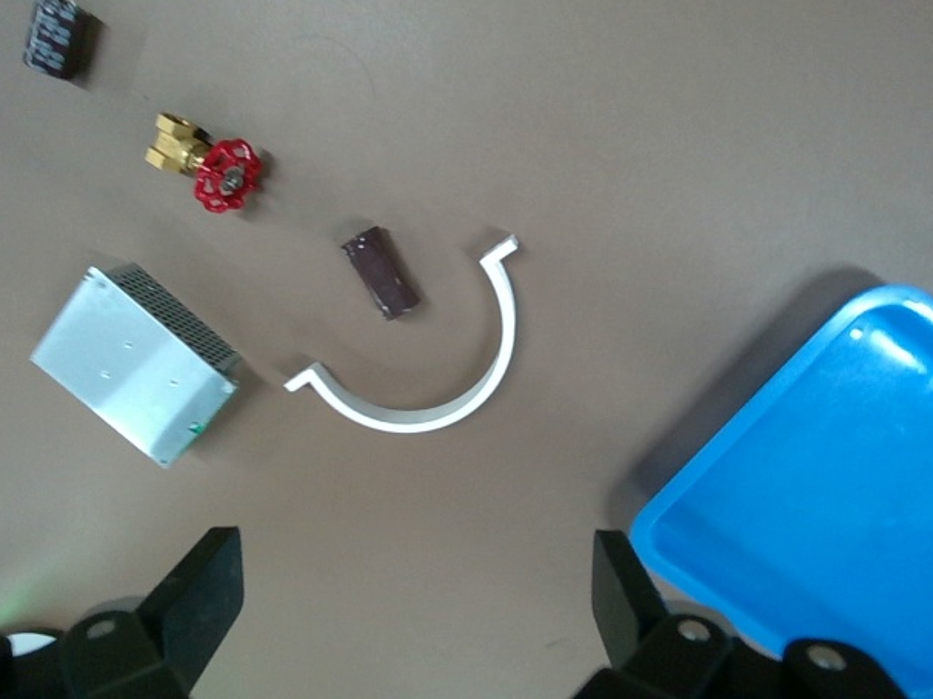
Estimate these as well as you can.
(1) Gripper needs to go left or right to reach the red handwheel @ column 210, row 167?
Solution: left
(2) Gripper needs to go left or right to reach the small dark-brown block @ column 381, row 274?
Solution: left
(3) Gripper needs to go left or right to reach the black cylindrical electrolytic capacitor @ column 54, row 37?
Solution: left
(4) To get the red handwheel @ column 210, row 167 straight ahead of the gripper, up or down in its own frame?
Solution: up
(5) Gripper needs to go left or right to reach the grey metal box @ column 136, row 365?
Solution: left
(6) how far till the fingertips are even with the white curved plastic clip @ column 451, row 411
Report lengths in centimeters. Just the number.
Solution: 27.1
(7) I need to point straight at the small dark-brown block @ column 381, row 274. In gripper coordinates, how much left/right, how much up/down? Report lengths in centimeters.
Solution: left: 4.0; up: 8.2
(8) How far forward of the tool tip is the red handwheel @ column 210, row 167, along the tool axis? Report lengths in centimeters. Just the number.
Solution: 22.6
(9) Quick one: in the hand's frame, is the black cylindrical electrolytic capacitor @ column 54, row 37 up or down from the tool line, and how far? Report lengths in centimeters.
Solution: up: 23.5
